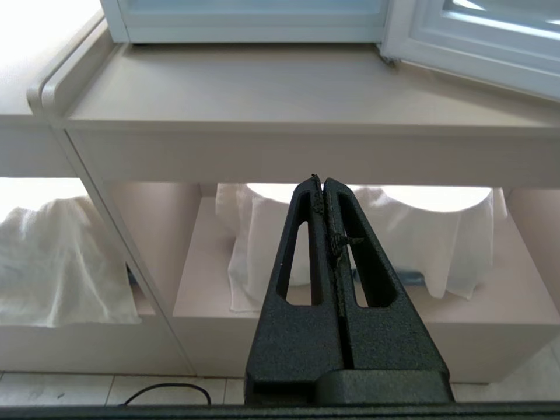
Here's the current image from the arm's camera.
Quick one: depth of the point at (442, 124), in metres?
0.40

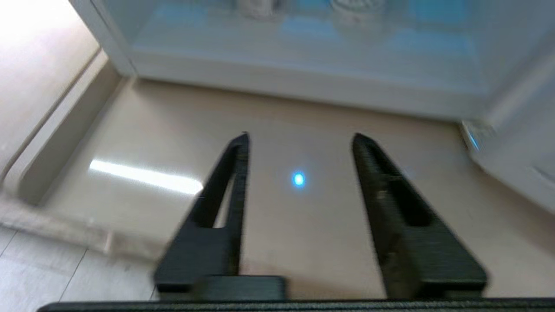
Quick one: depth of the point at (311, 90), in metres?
0.26

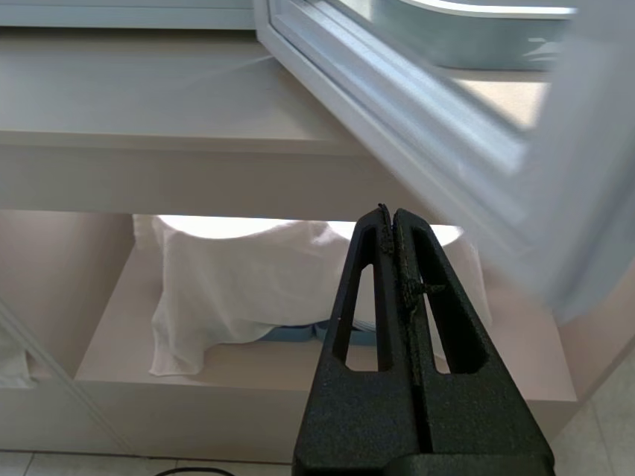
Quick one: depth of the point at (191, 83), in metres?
0.46

